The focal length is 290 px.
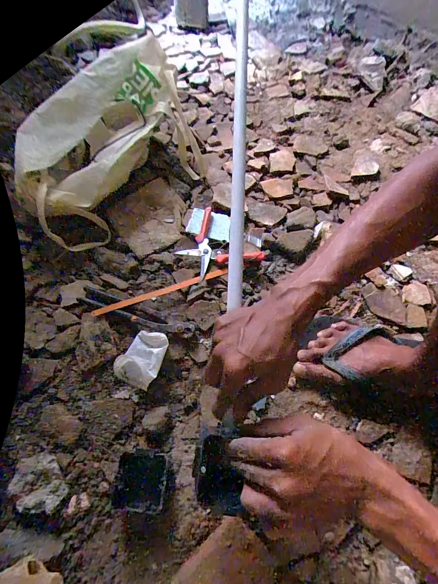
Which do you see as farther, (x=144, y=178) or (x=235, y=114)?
(x=235, y=114)

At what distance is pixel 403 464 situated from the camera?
17.30 inches

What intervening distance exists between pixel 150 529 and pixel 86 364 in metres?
0.257

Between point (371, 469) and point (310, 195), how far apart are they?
0.575m

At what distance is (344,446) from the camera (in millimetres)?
258

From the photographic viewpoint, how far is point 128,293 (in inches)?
21.79

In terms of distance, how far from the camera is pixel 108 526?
15.78 inches

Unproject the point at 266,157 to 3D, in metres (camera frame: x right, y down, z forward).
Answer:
(0.118, -0.336, 0.723)

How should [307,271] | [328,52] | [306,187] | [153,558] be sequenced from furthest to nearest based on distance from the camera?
[328,52], [306,187], [153,558], [307,271]

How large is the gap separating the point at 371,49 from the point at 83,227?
104.5 cm

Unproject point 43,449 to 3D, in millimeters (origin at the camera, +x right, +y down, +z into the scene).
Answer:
(-261, 233, 432)

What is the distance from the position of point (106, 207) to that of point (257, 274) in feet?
1.089

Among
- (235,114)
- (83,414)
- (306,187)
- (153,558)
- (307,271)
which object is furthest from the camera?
(235,114)

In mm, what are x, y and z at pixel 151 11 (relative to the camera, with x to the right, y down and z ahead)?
(-238, -994, 1028)

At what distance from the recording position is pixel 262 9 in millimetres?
1027

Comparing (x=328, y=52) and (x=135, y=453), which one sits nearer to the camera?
(x=135, y=453)

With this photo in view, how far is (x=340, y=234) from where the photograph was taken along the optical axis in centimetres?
32.1

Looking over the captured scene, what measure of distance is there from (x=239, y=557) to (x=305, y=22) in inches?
54.17

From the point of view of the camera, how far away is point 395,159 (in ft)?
2.403

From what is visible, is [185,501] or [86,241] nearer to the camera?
[185,501]

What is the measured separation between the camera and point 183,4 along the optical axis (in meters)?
1.056

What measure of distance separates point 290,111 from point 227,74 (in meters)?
0.246

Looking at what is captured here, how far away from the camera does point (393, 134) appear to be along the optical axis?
769 mm
